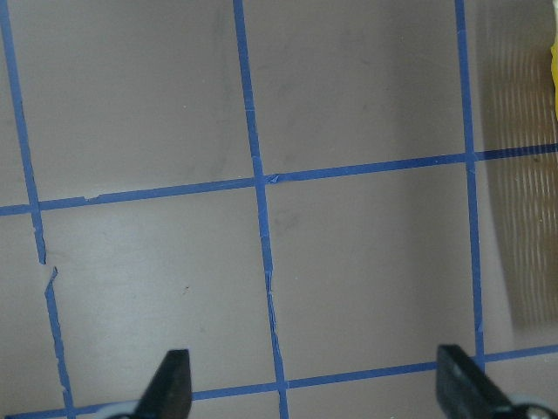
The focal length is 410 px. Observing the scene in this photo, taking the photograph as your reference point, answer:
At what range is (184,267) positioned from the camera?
457 millimetres

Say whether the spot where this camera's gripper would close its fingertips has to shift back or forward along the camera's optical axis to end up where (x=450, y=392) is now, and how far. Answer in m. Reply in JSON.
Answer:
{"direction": "back", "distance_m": 0.026}

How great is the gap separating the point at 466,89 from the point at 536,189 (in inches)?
5.63

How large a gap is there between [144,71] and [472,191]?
386 millimetres

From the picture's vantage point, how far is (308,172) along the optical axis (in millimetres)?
451

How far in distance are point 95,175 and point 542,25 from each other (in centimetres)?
51.9

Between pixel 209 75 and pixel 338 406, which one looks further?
pixel 338 406

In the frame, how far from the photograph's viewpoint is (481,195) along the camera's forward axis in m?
0.463

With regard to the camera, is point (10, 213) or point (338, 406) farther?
point (338, 406)

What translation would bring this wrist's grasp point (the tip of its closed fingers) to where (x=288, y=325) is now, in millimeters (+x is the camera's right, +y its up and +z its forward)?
(-3, -76, 310)

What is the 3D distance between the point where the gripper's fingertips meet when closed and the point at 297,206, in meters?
0.301

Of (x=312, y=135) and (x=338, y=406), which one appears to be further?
(x=338, y=406)

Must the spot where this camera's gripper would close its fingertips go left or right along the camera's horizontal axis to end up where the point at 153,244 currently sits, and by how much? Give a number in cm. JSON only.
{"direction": "left", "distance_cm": 15.3}

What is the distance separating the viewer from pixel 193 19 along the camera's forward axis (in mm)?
427

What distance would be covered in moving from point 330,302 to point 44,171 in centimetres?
34.8

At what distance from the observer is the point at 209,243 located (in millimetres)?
455

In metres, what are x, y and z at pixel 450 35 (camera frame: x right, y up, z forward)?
(0.185, 0.190, 0.442)

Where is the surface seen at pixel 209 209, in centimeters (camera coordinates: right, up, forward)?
(-7.9, 0.0, 45.1)

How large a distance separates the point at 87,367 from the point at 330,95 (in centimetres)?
41.2

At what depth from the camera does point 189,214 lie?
0.450 m

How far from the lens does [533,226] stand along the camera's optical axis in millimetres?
470

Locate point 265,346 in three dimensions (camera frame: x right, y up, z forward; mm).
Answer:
(-18, -159, 472)

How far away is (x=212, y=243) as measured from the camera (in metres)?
0.455

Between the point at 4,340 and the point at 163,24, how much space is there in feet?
1.289

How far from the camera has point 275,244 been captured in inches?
18.06
